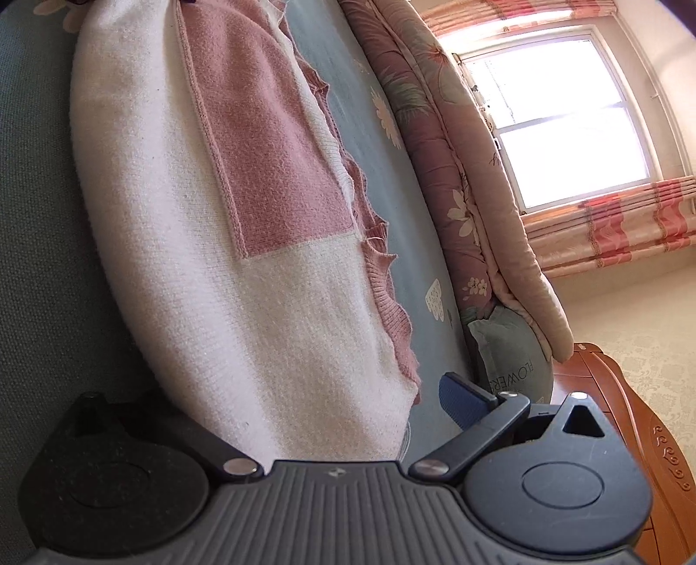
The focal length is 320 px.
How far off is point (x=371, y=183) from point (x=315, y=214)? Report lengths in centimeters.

22

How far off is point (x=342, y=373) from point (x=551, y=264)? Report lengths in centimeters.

233

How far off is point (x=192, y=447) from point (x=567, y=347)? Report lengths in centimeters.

93

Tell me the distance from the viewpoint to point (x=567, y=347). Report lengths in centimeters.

71

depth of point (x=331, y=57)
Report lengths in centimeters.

41

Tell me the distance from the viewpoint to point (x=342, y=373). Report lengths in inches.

7

